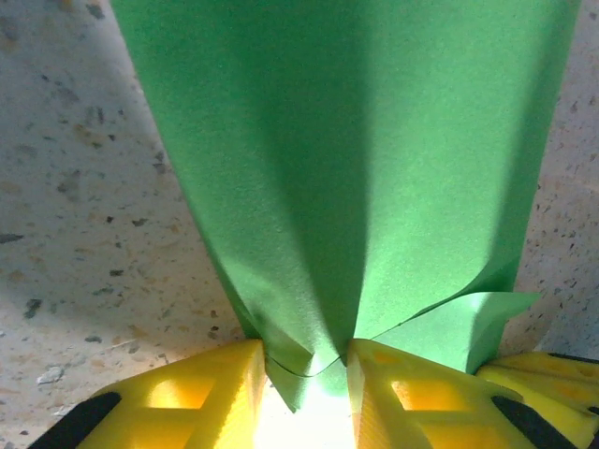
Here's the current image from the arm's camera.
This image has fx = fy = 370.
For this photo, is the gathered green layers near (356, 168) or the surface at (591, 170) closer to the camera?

The gathered green layers near (356, 168)

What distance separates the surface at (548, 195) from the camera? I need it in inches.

4.5in

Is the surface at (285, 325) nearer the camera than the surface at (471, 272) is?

Yep

